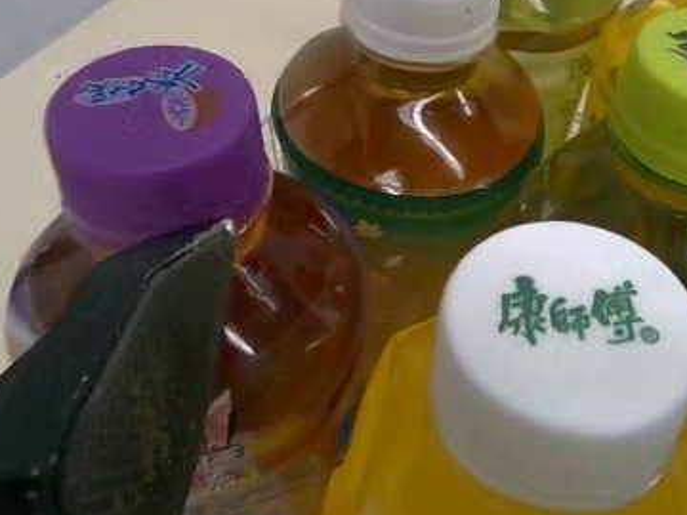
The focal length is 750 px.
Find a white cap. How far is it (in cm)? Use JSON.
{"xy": [562, 418], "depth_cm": 7.3}
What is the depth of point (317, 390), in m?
0.14
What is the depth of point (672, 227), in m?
0.14
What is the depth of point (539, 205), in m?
0.16
